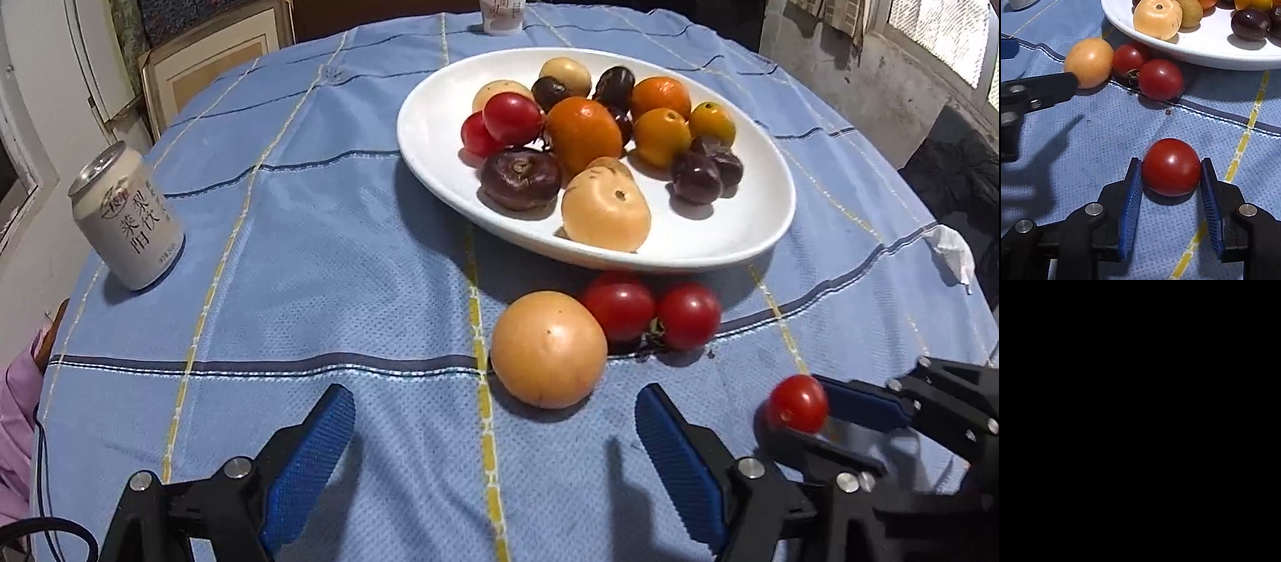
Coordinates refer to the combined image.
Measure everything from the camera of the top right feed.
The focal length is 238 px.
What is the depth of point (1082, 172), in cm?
13.7
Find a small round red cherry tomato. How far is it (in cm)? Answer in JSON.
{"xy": [1171, 167], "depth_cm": 10.9}
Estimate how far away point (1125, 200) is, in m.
0.09
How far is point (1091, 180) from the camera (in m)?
0.13
